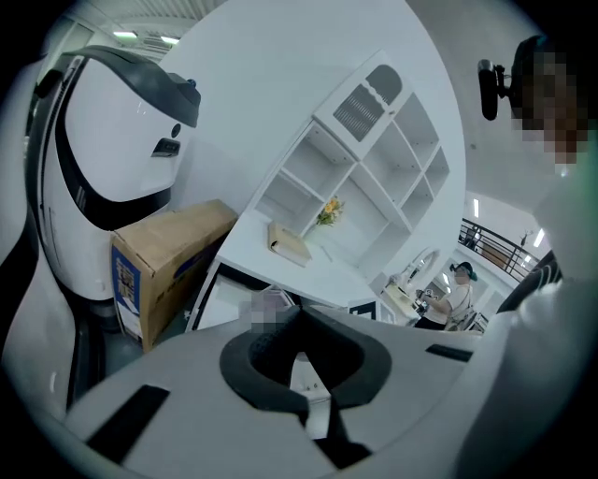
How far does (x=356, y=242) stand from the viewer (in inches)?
44.78

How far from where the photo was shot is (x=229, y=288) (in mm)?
383

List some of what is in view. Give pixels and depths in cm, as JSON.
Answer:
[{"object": "drawer", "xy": [217, 297], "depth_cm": 33.1}]

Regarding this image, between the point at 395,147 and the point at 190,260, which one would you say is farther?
the point at 395,147

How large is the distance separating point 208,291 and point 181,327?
0.599 metres

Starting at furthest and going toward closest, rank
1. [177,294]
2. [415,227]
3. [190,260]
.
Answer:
1. [415,227]
2. [177,294]
3. [190,260]

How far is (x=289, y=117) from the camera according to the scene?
66.1cm

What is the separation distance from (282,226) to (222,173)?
19.60 inches

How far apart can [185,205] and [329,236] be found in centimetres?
100.9

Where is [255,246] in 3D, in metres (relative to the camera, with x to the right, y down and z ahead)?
(-0.139, 0.026, 0.429)

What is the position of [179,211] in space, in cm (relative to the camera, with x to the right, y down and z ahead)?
(-44.2, -9.7, 42.2)

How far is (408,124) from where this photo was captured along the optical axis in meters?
0.715

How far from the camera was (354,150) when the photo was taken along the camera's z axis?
1.888 ft

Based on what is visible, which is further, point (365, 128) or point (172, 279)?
point (365, 128)

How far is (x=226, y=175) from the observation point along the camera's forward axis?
2.390 feet

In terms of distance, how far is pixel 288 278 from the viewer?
39.8cm

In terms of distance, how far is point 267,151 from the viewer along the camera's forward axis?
0.722 m

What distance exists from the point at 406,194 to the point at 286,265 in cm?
87.5
